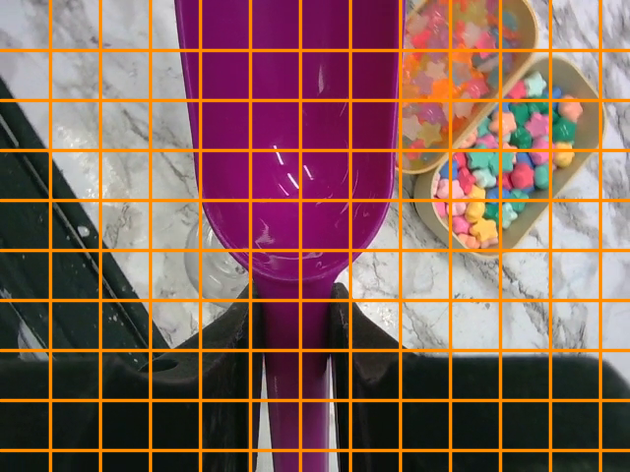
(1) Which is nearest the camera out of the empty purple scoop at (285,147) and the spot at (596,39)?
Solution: the empty purple scoop at (285,147)
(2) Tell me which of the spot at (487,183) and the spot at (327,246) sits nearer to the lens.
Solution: the spot at (327,246)
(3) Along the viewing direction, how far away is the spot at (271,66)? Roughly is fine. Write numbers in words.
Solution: one hundred nine millimetres
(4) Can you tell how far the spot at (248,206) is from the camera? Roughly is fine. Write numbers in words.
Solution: one hundred seventeen millimetres
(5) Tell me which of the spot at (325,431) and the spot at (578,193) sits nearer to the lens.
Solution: the spot at (325,431)
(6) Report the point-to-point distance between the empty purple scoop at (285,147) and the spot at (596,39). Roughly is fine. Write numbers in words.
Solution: four hundred thirty-six millimetres
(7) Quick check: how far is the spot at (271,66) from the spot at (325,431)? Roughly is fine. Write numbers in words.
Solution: one hundred twenty-eight millimetres
